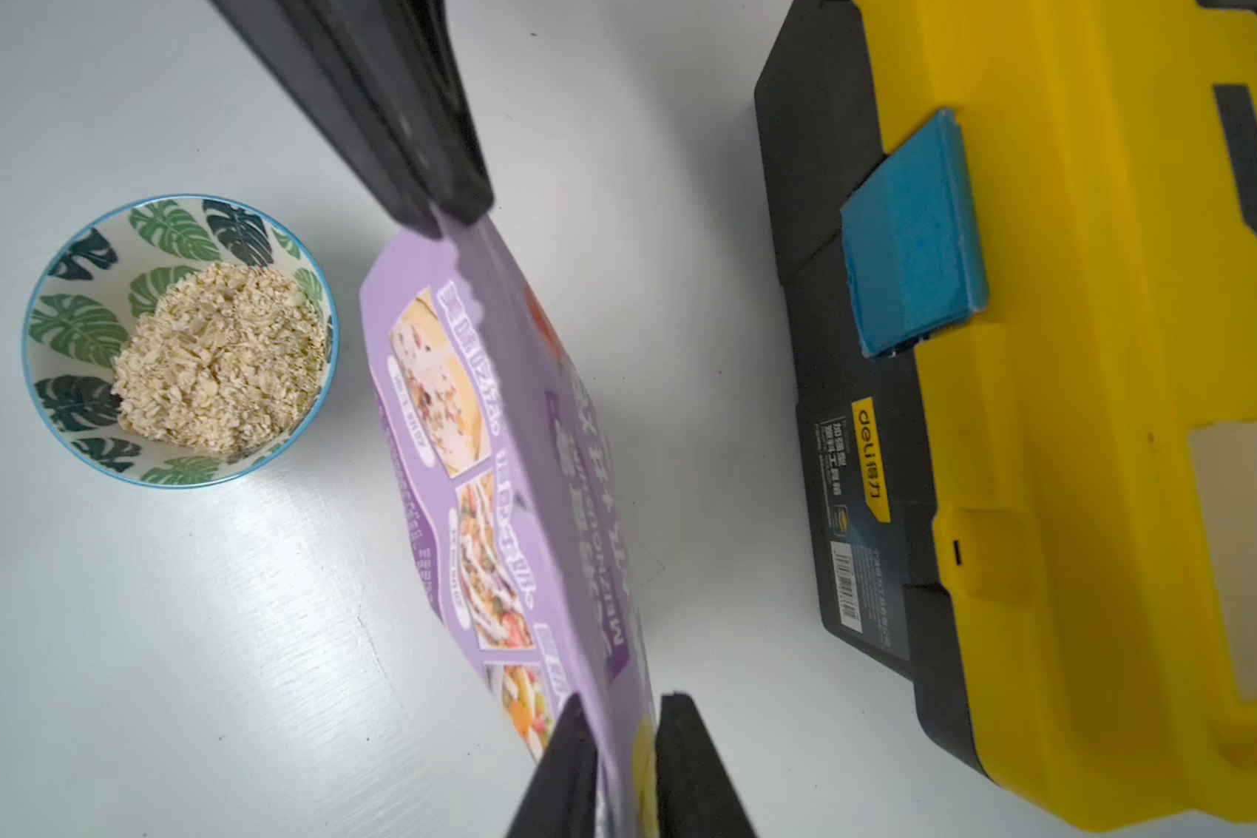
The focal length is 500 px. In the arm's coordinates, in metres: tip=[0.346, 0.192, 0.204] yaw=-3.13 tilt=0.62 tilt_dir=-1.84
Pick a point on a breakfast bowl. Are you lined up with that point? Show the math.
Breakfast bowl: pixel (75, 320)
Going straight down, the gripper lands at: (629, 719)
Error right in the picture ~ -0.221 m
Error up in the picture ~ 0.111 m
Picture right, in the arm's axes = (cos(yaw), sin(yaw)) = (cos(-3.13), sin(-3.13)) = (-1.000, -0.012)
Picture up, in the arm's axes = (-sin(yaw), cos(yaw)) = (0.012, -1.000)
Move = error right * picture right + error up * picture up = -0.221 * (-1.000, -0.012) + 0.111 * (0.012, -1.000) = (0.222, -0.108) m
New position = tip + move = (0.346, 0.192) + (0.222, -0.108) = (0.568, 0.084) m
Length of the move = sqrt(0.222**2 + (-0.108)**2) = 0.247 m
Lined up (within 0.02 m)? 0.247 >= 0.02, so no
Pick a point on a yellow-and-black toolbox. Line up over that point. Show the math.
Yellow-and-black toolbox: pixel (1082, 382)
Going straight down, the gripper lands at: (629, 719)
Error right in the picture ~ 0.130 m
Error up in the picture ~ 0.071 m
Picture right, in the arm's axes = (cos(yaw), sin(yaw)) = (cos(-3.13), sin(-3.13)) = (-1.000, -0.012)
Picture up, in the arm's axes = (-sin(yaw), cos(yaw)) = (0.012, -1.000)
Move = error right * picture right + error up * picture up = 0.130 * (-1.000, -0.012) + 0.071 * (0.012, -1.000) = (-0.129, -0.073) m
New position = tip + move = (0.346, 0.192) + (-0.129, -0.073) = (0.217, 0.119) m
Length of the move = sqrt((-0.129)**2 + (-0.073)**2) = 0.148 m
Lined up before the move (within 0.02 m)? 0.148 >= 0.02, so no
